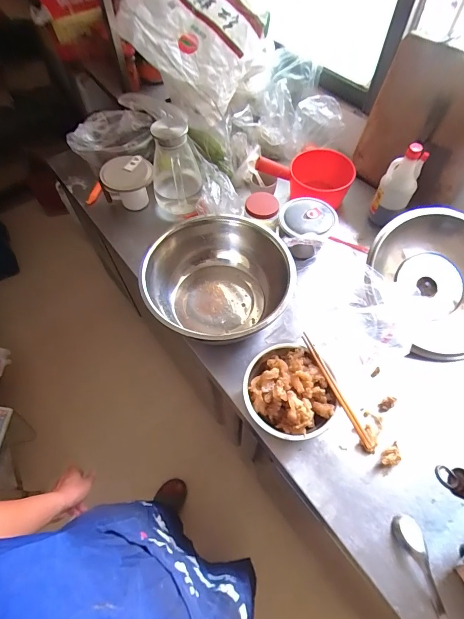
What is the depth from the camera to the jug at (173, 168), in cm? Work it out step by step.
Edge pixels: (175, 118), (179, 219)
Real size across the line of sight: about 27.2 cm
Size in the image = sqrt((179 - 175)^2 + (219 - 118)^2) = 101 px
Focal length: about 330 px
Distance from the camera = focal length * real size / size in the image = 330 * 27.2 / 101 = 88.9 cm
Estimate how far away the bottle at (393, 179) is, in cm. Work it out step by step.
Edge pixels: (420, 143), (375, 226)
Real size across the line of sight: about 24.2 cm
Size in the image = sqrt((420 - 375)^2 + (226 - 143)^2) = 94 px
Distance from the camera = focal length * real size / size in the image = 330 * 24.2 / 94 = 85.0 cm
